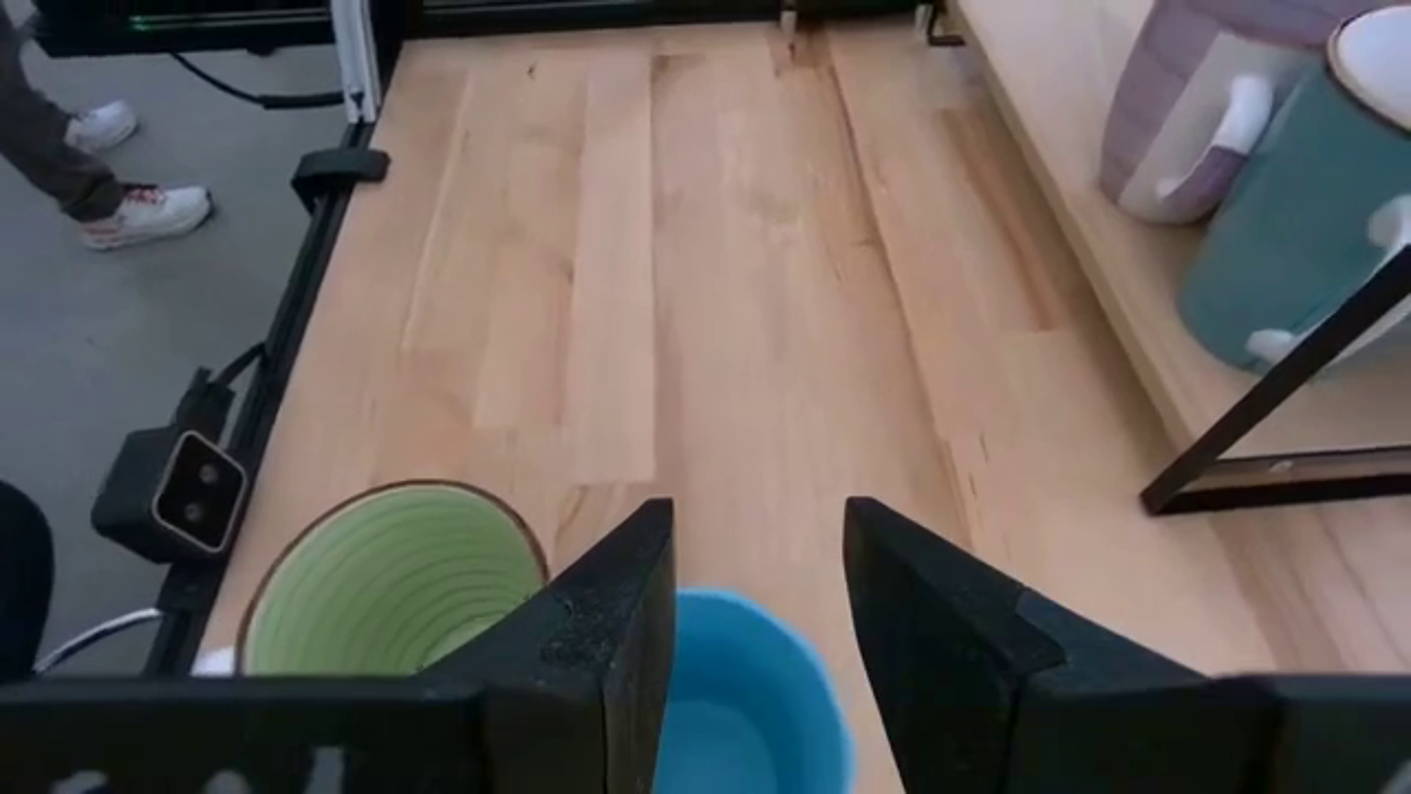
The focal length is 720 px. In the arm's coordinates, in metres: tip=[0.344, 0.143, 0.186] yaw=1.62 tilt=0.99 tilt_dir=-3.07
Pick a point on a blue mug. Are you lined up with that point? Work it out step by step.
Blue mug: at (757, 739)
Where the gripper would land if lowered straight down: (751, 759)
Error right in the image ≈ 0.002 m
Error up in the image ≈ 0.007 m
Image right, in the arm's axes = (cos(yaw), sin(yaw)) = (cos(1.62), sin(1.62)) = (-0.049, 0.999)
Image up, in the arm's axes = (-sin(yaw), cos(yaw)) = (-0.999, -0.049)
Move = error right · image right + error up · image up = 0.002 · (-0.049, 0.999) + 0.007 · (-0.999, -0.049) = (-0.007, 0.002) m
Goal = tip + move = (0.344, 0.143) + (-0.007, 0.002) = (0.337, 0.145) m
Distance to move = √((-0.007)² + 0.002²) = 0.007 m
Lined up (within 0.02 m)? 0.007 < 0.02, so yes
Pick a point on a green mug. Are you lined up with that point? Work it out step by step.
Green mug: at (413, 565)
Where the gripper would land if lowered straight down: (751, 759)
Error right in the image ≈ -0.115 m
Error up in the image ≈ 0.049 m
Image right, in the arm's axes = (cos(yaw), sin(yaw)) = (cos(1.62), sin(1.62)) = (-0.049, 0.999)
Image up, in the arm's axes = (-sin(yaw), cos(yaw)) = (-0.999, -0.049)
Move = error right · image right + error up · image up = -0.115 · (-0.049, 0.999) + 0.049 · (-0.999, -0.049) = (-0.043, -0.117) m
Goal = tip + move = (0.344, 0.143) + (-0.043, -0.117) = (0.301, 0.026) m
Distance to move = √((-0.043)² + (-0.117)²) = 0.125 m
Lined up (within 0.02 m)? 0.125 ≥ 0.02, so no
